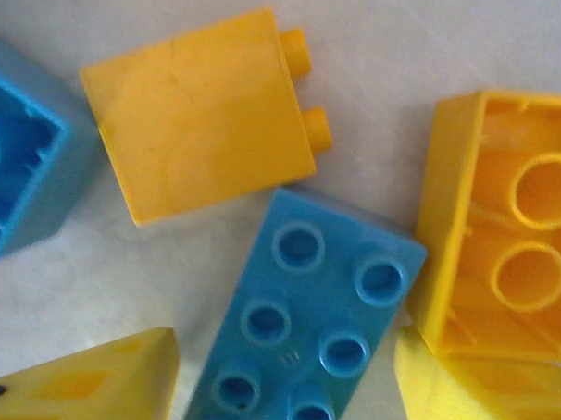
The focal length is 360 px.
> how far away is the blue brick @ (307,341) from the camera in this shot
Report lengths in centimeters.
7.4
> Estimate the camera's range to pixel (421,195). Report lengths in centimeters.
8.3
> What's the distance to the hollow yellow brick @ (506,226) from the camera position, in centimeters?
6.7
> How far off is pixel (508,292) from whoever took this picture, in centimeters?
6.8
> Estimate the real-world distance between the blue brick @ (307,341) and the hollow yellow brick @ (506,226). Report lengths in centimeters.
4.4
> Pixel (306,315) is how far from the camera, in centimeters?
7.2
